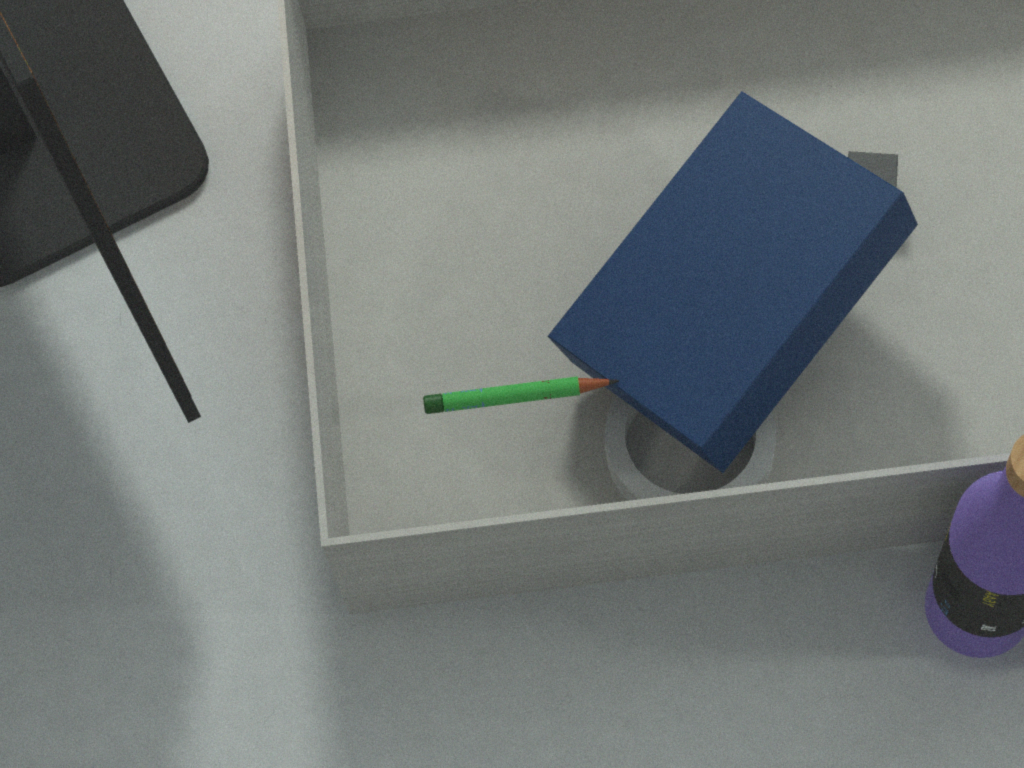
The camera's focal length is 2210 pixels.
> Let me know the depth of the pen at (511, 394). (Unit: feet)
4.1 ft.
> Depth to the box at (734, 279), please. (Unit: feet)
4.1 ft.
> Please verify whether the lens is less than 2 ft from point (489, 426). Yes or no?
No.
> What depth would a depth sensor at the camera report for point (474, 515) (feet)?
4.2 ft.
> Is point (722, 276) nearer than 5 ft to the camera or not? Yes or no?
Yes.
